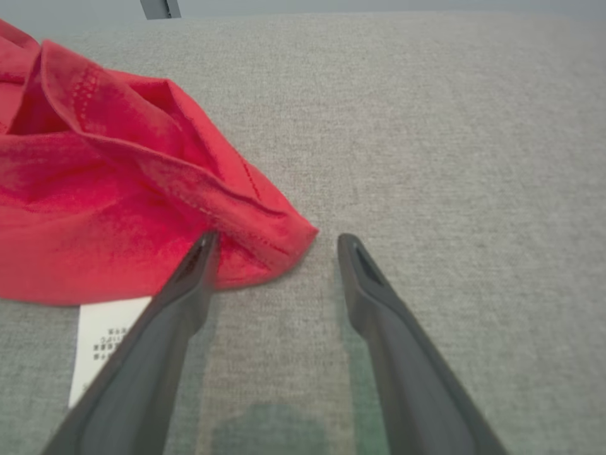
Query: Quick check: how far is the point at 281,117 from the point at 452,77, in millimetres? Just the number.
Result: 108
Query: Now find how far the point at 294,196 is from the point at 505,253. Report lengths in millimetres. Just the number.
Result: 82
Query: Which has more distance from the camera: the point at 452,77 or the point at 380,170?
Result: point at 452,77
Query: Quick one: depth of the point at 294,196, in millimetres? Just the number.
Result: 128
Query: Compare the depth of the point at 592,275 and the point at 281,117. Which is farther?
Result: point at 281,117
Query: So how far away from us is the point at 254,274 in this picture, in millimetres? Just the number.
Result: 105
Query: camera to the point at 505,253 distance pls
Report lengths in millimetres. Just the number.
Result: 118
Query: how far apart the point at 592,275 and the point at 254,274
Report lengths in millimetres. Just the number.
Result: 120
